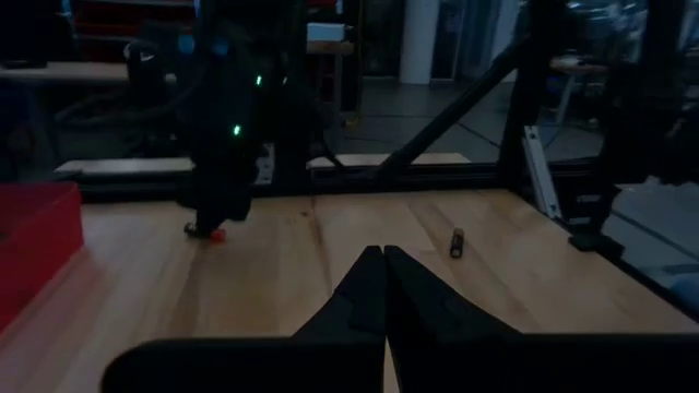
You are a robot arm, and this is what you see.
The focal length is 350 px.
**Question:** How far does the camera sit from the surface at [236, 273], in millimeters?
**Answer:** 367 millimeters

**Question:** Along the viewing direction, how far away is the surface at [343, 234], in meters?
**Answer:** 0.45 meters

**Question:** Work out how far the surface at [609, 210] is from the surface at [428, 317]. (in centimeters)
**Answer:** 74 centimeters

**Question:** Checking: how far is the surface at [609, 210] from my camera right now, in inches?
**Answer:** 25 inches

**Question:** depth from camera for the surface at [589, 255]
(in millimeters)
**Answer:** 422 millimeters

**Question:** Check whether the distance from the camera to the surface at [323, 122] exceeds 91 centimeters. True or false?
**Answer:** false

